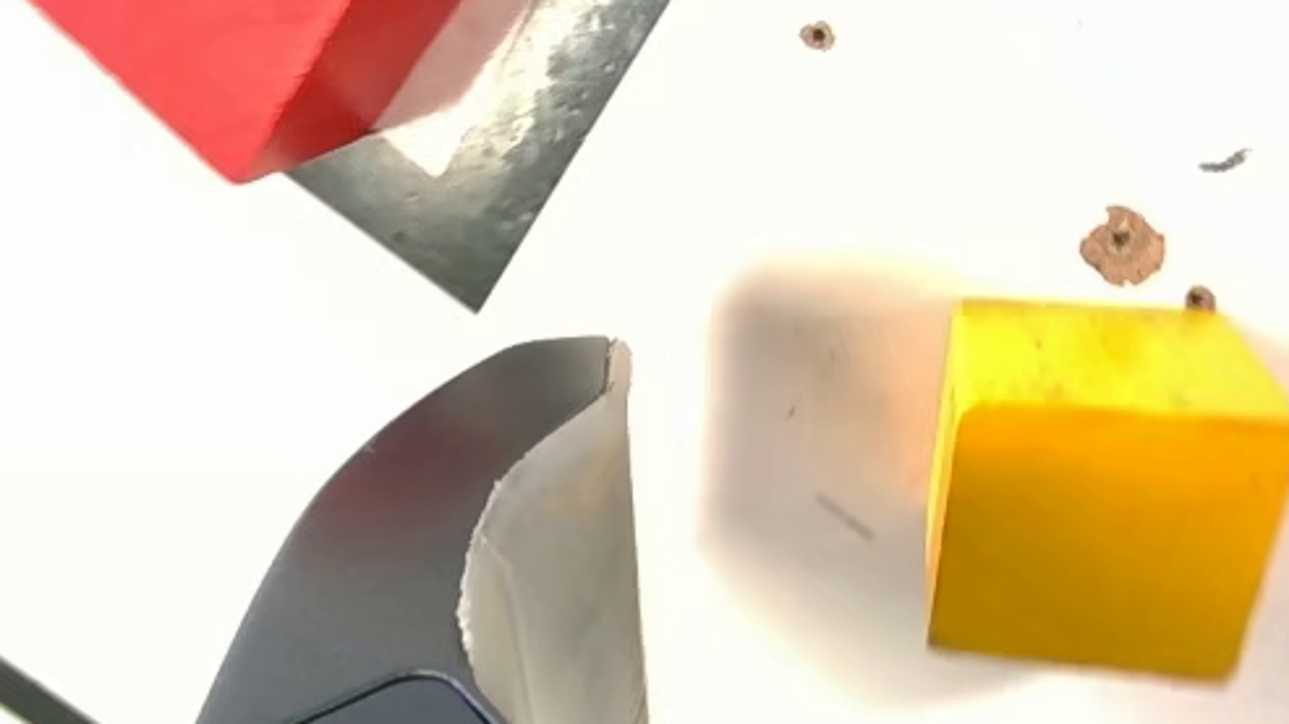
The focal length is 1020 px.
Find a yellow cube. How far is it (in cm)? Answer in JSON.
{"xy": [1117, 448], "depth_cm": 12.6}
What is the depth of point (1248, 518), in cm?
12.5
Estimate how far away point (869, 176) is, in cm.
15.9
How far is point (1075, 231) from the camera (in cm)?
15.4
